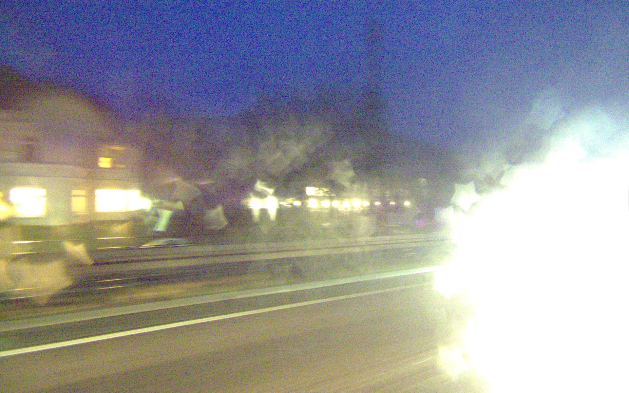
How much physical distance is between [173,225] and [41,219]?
31.4 ft

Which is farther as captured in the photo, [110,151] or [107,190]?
[110,151]

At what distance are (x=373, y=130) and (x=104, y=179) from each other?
94.2ft

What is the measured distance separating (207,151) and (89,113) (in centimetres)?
1353

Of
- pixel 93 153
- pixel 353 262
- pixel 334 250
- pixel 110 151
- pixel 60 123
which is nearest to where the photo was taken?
pixel 334 250

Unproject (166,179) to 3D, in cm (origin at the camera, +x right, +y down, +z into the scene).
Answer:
(-1419, -173, 3045)

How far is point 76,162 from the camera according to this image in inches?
1089

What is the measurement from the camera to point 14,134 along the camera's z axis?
24.5 metres

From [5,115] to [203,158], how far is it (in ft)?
47.0

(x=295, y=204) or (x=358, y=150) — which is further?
(x=295, y=204)

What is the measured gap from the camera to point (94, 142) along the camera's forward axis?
30.9 meters

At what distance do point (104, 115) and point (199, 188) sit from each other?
13.9 meters

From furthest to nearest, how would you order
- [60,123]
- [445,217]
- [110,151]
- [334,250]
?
1. [445,217]
2. [110,151]
3. [60,123]
4. [334,250]

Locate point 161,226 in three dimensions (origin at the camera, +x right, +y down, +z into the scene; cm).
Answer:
(-1316, 223, 2729)

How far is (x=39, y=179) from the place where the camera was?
82.2ft

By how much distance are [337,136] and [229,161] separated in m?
14.9

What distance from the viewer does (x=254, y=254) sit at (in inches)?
221

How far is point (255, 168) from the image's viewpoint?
3330cm

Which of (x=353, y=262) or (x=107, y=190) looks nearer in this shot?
(x=353, y=262)

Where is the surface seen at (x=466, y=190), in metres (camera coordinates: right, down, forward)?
(32.76, -1.70, 70.84)

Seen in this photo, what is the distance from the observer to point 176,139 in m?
28.0

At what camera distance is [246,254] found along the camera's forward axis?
220 inches

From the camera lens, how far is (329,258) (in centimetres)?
654
